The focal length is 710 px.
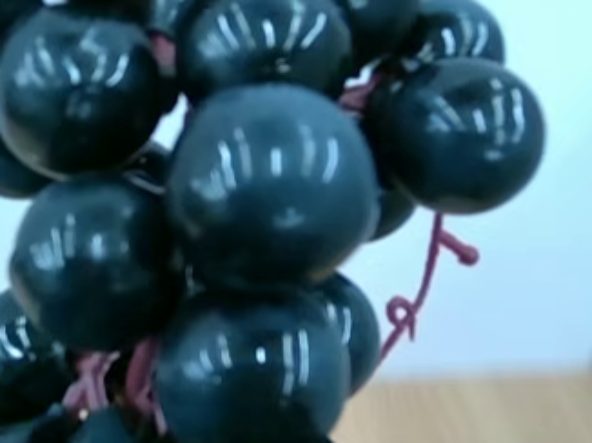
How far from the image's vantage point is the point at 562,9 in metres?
0.333

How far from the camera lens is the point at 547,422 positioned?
0.551 m

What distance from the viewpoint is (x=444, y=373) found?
563mm

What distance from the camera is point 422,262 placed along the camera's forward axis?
1.492ft

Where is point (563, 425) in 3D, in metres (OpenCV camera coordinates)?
(0.198, 0.153, 0.551)

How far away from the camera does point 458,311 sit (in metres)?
0.504

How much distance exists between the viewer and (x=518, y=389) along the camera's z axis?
0.568 metres

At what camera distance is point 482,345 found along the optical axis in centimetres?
54.6

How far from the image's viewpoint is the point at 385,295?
47.4 cm

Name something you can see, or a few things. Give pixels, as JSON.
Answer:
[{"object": "grapes", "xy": [207, 195]}]
